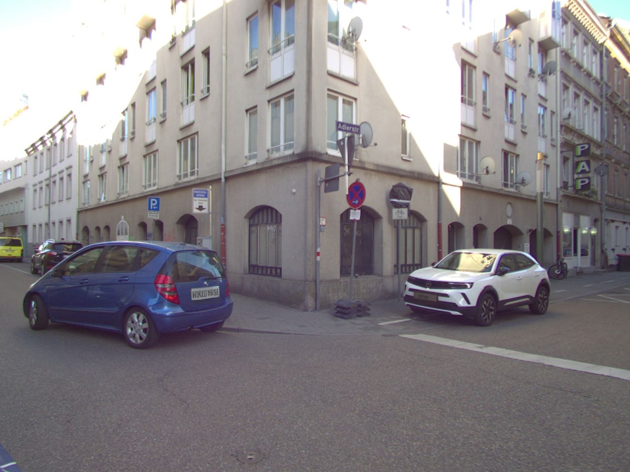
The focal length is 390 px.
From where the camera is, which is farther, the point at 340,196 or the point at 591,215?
the point at 591,215

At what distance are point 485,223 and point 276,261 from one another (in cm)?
878

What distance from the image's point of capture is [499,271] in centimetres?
883

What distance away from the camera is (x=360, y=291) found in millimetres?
10203

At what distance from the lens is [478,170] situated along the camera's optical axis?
587 inches

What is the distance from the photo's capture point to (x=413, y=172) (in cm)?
1193

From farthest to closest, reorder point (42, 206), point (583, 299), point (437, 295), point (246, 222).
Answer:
point (42, 206) → point (583, 299) → point (246, 222) → point (437, 295)

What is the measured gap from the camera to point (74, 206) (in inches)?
983

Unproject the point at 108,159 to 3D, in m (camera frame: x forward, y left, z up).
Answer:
(20.16, 10.95, 3.95)

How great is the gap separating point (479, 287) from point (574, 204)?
1684cm

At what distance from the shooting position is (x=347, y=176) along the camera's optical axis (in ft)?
27.2

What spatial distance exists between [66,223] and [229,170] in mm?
21061

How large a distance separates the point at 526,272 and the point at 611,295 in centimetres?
746

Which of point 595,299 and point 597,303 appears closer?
point 597,303

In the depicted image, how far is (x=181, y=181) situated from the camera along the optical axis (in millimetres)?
14135

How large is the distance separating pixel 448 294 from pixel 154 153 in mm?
13040

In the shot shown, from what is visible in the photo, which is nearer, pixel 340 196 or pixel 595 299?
pixel 340 196

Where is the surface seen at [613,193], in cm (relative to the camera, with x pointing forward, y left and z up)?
(2664, -1910, 267)

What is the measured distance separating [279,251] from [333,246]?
154 cm

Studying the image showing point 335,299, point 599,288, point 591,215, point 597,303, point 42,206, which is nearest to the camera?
point 335,299

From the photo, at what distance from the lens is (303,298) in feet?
30.6

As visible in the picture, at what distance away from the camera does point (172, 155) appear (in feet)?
47.6

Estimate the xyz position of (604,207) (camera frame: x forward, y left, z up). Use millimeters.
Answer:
(24793, -17245, 1645)
